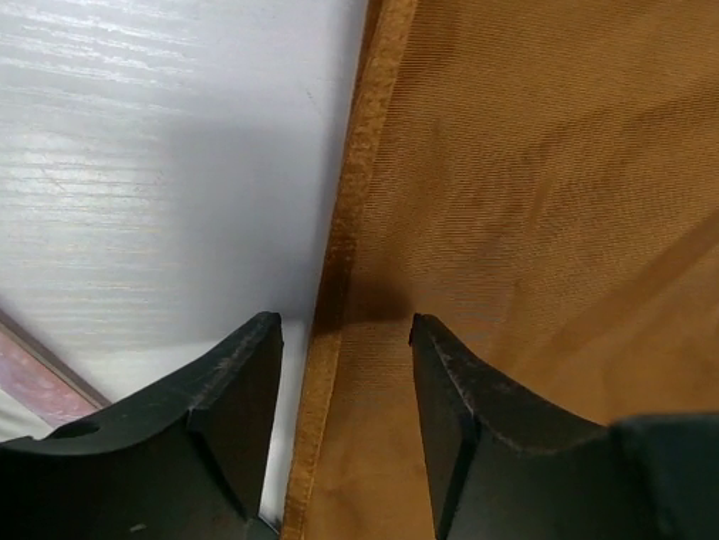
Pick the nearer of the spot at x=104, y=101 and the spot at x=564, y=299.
spot at x=104, y=101

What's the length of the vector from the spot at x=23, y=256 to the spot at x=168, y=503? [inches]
3.4

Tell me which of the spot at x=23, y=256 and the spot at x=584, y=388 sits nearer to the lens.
spot at x=23, y=256

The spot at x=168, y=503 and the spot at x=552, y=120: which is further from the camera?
spot at x=552, y=120

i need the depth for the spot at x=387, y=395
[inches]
6.7

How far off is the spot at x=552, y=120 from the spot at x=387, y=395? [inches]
3.6

